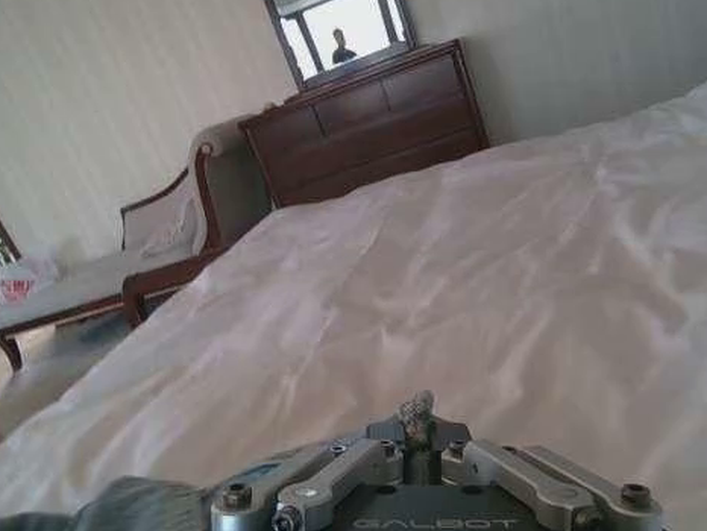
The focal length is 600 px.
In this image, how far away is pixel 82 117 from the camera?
377.6 centimetres

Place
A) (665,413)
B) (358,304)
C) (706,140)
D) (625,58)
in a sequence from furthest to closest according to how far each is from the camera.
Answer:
(625,58) → (706,140) → (358,304) → (665,413)

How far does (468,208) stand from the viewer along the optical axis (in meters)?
1.039

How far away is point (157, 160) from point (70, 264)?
106.5 centimetres

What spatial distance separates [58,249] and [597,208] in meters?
4.076

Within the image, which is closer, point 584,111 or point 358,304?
point 358,304

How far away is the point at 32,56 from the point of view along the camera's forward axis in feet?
12.151

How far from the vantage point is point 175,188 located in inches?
147.59

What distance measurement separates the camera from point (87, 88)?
370.5 centimetres

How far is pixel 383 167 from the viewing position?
302.3 centimetres

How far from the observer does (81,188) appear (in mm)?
3959

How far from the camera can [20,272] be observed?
143.24 inches

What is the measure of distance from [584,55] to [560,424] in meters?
3.080

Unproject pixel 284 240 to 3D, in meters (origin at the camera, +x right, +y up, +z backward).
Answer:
(-0.147, 0.053, -1.296)

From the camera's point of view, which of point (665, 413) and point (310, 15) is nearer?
point (665, 413)

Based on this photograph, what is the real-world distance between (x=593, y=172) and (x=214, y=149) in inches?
87.64

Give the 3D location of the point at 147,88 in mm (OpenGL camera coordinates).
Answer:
(-1209, 1042, -3626)

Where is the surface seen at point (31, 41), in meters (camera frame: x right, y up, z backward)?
(-1.903, 1.322, -3.670)

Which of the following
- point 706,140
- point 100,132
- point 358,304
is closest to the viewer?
point 358,304

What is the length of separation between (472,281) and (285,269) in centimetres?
48.3

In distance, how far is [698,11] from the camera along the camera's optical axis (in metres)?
2.883

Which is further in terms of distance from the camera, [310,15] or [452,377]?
[310,15]

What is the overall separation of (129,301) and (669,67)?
2.814 m
